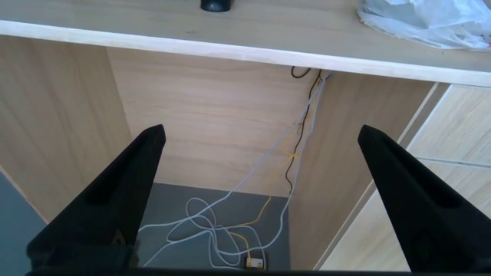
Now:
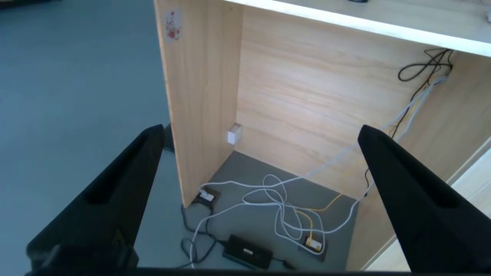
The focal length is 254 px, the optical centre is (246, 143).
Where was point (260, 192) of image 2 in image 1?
[185, 223]
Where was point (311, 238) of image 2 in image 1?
[250, 258]
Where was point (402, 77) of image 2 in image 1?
[295, 73]
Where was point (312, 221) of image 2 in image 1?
[247, 240]
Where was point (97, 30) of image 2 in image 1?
out of view
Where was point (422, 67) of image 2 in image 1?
hidden
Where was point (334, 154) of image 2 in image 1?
[253, 161]
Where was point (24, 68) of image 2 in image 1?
out of view
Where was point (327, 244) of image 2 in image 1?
[267, 257]
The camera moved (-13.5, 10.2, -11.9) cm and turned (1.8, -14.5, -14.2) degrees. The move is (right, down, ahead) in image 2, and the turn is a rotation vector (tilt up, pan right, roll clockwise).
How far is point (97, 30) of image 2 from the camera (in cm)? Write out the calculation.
Match in image 1: out of view, so can't triangulate
Estimated depth ≈ 235.4 cm
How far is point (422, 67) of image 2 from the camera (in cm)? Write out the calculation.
Match in image 1: hidden, so can't triangulate
Estimated depth ≈ 85.4 cm
